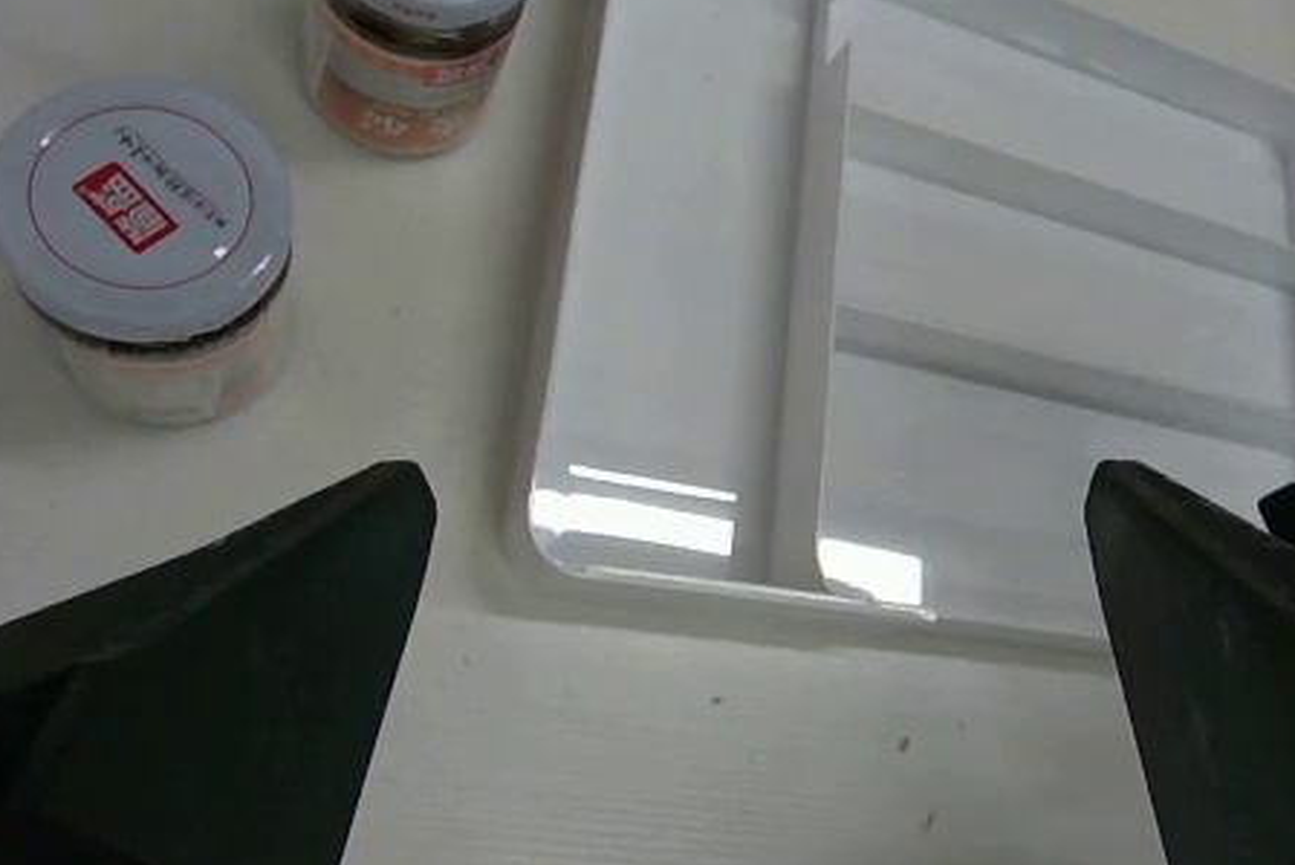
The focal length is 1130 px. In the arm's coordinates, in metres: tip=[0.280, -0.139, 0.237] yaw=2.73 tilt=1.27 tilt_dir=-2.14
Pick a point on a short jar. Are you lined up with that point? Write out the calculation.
Short jar: at (134, 195)
Spot straight below the gripper: (457, 650)
Gap right in the image: about -0.095 m
Gap up in the image: about 0.086 m
Image right, in the arm's axes = (cos(yaw), sin(yaw)) = (cos(2.73), sin(2.73)) = (-0.916, 0.400)
Image up, in the arm's axes = (-sin(yaw), cos(yaw)) = (-0.400, -0.916)
Move = gap right * image right + gap up * image up = -0.095 * (-0.916, 0.400) + 0.086 * (-0.400, -0.916) = (0.053, -0.117) m
New position = tip + move = (0.280, -0.139) + (0.053, -0.117) = (0.333, -0.256) m
Length of the move = sqrt(0.053^2 + (-0.117)^2) = 0.128 m
Lined up (within 0.02 m)? 0.128 >= 0.02, so no
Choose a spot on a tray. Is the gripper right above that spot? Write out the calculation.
Tray: at (932, 244)
Spot straight below the gripper: (457, 650)
Gap right in the image: about 0.168 m
Gap up in the image: about 0.164 m
Image right, in the arm's axes = (cos(yaw), sin(yaw)) = (cos(2.73), sin(2.73)) = (-0.916, 0.400)
Image up, in the arm's axes = (-sin(yaw), cos(yaw)) = (-0.400, -0.916)
Move = gap right * image right + gap up * image up = 0.168 * (-0.916, 0.400) + 0.164 * (-0.400, -0.916) = (-0.219, -0.083) m
New position = tip + move = (0.280, -0.139) + (-0.219, -0.083) = (0.061, -0.222) m
Length of the move = sqrt((-0.219)^2 + (-0.083)^2) = 0.234 m
Lined up (within 0.02 m)? 0.234 >= 0.02, so no
